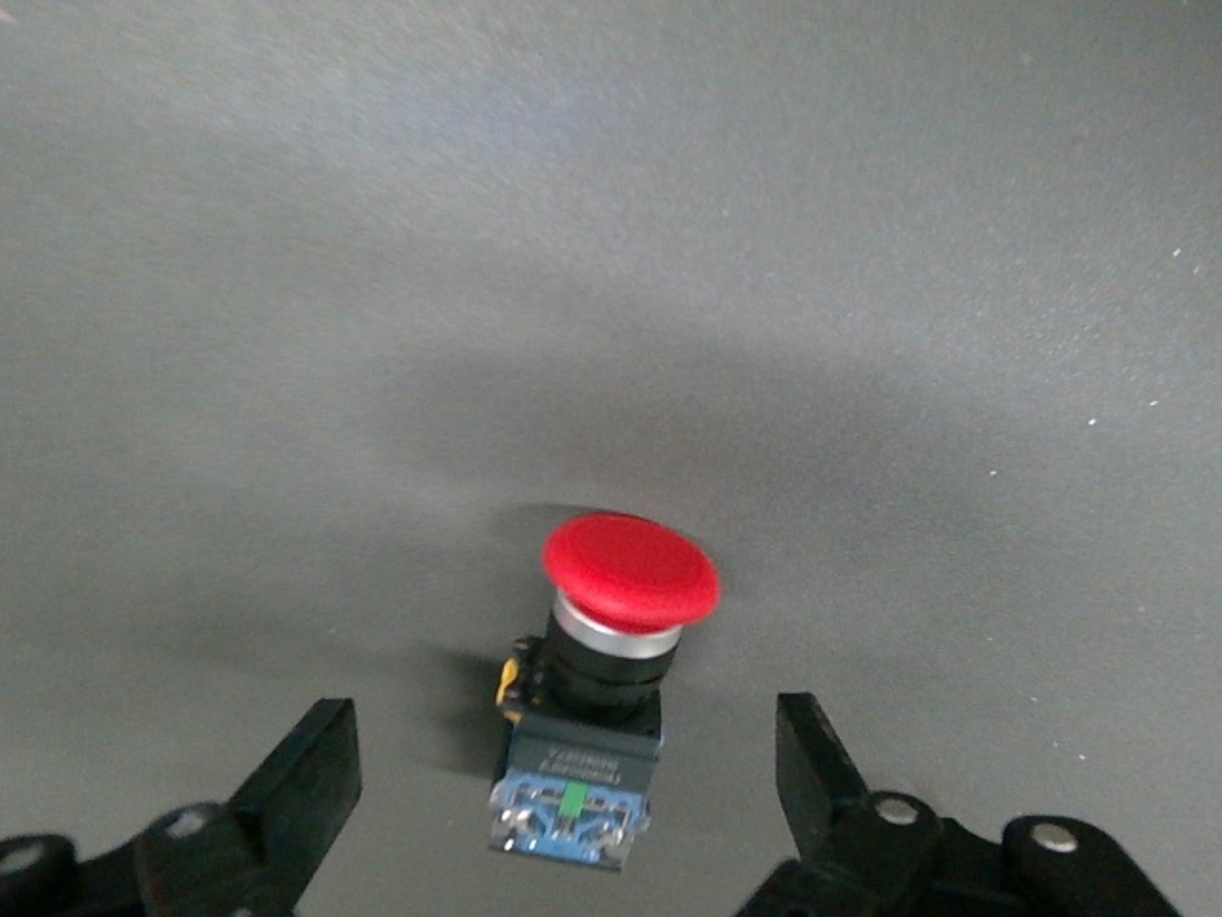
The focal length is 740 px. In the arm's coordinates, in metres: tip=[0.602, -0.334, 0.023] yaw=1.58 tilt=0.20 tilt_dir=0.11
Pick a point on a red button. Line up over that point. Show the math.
Red button: pixel (611, 669)
Where the gripper would land: (570, 744)
Offset right in the image ≈ 0.010 m
Offset up in the image ≈ 0.018 m
Image right, in the arm's axes = (cos(yaw), sin(yaw)) = (cos(1.58), sin(1.58)) = (-0.009, 1.000)
Image up, in the arm's axes = (-sin(yaw), cos(yaw)) = (-1.000, -0.009)
Move = offset right × image right + offset up × image up = 0.010 × (-0.009, 1.000) + 0.018 × (-1.000, -0.009) = (-0.018, 0.010) m
New position = tip + move = (0.602, -0.334) + (-0.018, 0.010) = (0.584, -0.324) m
Distance to move = √((-0.018)² + 0.010²) = 0.021 m
Already lined up (within 0.02 m)? 0.021 ≥ 0.02, so no
